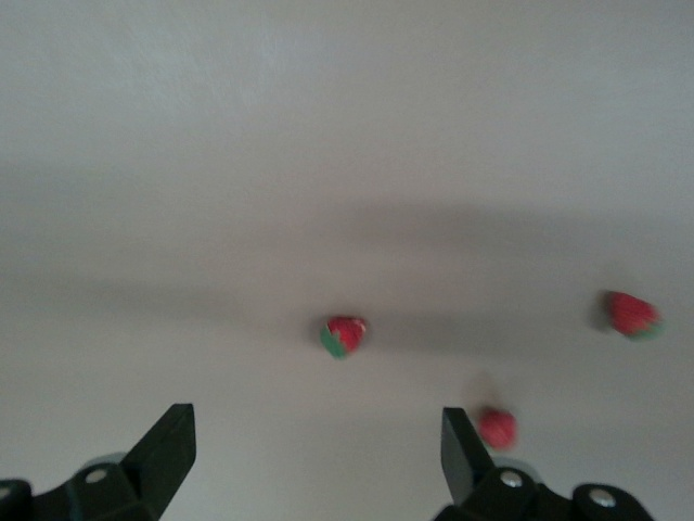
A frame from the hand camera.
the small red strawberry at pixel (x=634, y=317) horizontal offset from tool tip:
0.230 meters right.
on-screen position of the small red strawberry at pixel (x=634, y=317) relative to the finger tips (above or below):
Above.
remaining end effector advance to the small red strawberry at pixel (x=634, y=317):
0.153 meters.
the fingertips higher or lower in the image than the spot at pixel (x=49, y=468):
Higher.
